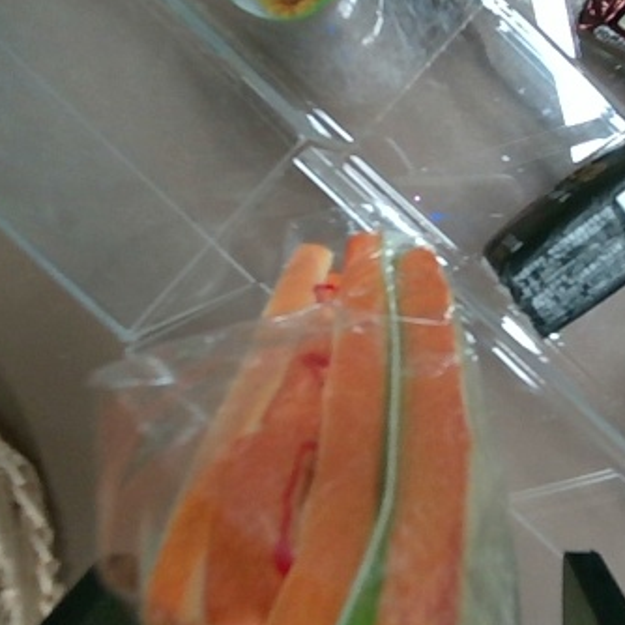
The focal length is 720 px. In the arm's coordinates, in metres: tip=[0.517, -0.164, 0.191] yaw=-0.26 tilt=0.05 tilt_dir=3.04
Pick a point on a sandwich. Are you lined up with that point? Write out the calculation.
Sandwich: at (332, 491)
Going straight down, the gripper lands at: (357, 559)
Error right in the picture ~ 0.001 m
Error up in the picture ~ 0.029 m
Picture right, in the arm's axes = (cos(yaw), sin(yaw)) = (cos(-0.26), sin(-0.26)) = (0.966, -0.257)
Picture up, in the arm's axes = (-sin(yaw), cos(yaw)) = (0.257, 0.966)
Move = error right * picture right + error up * picture up = 0.001 * (0.966, -0.257) + 0.029 * (0.257, 0.966) = (0.008, 0.028) m
Goal = tip + move = (0.517, -0.164) + (0.008, 0.028) = (0.525, -0.136) m
Distance to move = sqrt(0.008**2 + 0.028**2) = 0.029 m
Lined up (within 0.02 m)? 0.029 >= 0.02, so no
